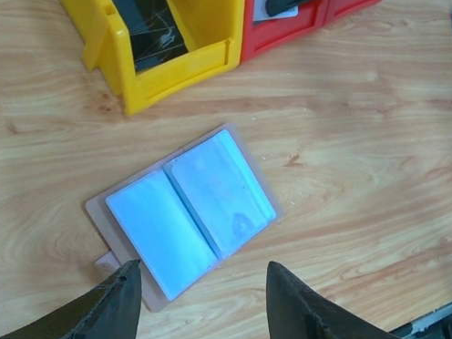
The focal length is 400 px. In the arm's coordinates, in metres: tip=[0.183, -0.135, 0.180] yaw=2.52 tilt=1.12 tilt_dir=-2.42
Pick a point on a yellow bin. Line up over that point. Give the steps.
Yellow bin: pixel (209, 17)
Where the gripper would land: (107, 280)
Gap right in the image ~ 0.065 m
Gap up in the image ~ 0.223 m
Image right, in the arm's axes = (cos(yaw), sin(yaw)) = (cos(2.52), sin(2.52)) = (-0.813, 0.582)
Image up, in the arm's axes = (-sin(yaw), cos(yaw)) = (-0.582, -0.813)
Move = gap right * image right + gap up * image up = 0.065 * (-0.813, 0.582) + 0.223 * (-0.582, -0.813) = (-0.183, -0.143) m
New position = tip + move = (0.183, -0.135) + (-0.183, -0.143) = (0.000, -0.278) m
Length of the move = sqrt((-0.183)**2 + (-0.143)**2) = 0.232 m
Lined up before the move (within 0.02 m)? 0.232 >= 0.02, so no
